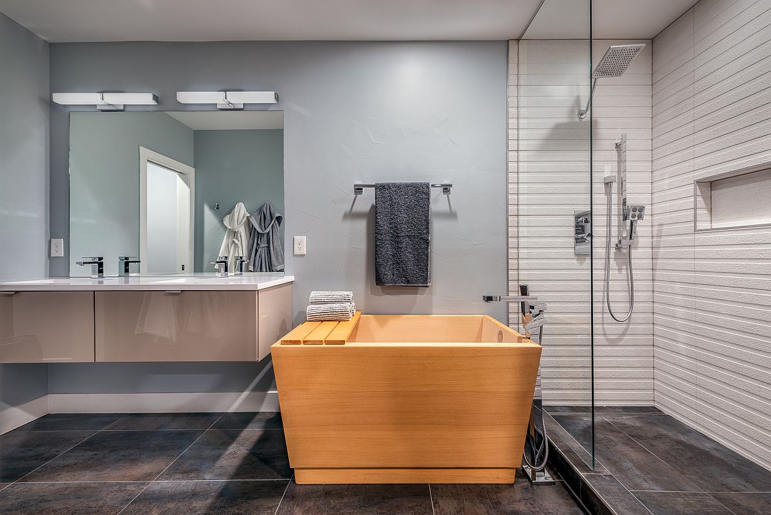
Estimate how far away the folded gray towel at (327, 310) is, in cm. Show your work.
Edges: (306, 312), (355, 312)
Physical span ≈ 25.2 cm
Span in the image = 355 − 306 = 49 px
Focal length ≈ 410 px
Distance from the camera = focal length × physical span / span in the image = 410 × 25.2 / 49 = 210.9 cm
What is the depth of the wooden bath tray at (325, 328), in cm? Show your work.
Edges: (279, 341), (357, 325)
Physical span ≈ 33.3 cm
Span in the image = √((357 − 279)² + (341 − 325)²) = 80 px
Distance from the camera = focal length × physical span / span in the image = 410 × 33.3 / 80 = 170.7 cm
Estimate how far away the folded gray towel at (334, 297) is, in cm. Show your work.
Edges: (309, 297), (353, 297)
Physical span ≈ 23.5 cm
Span in the image = 353 − 309 = 44 px
Distance from the camera = focal length × physical span / span in the image = 410 × 23.5 / 44 = 219.0 cm
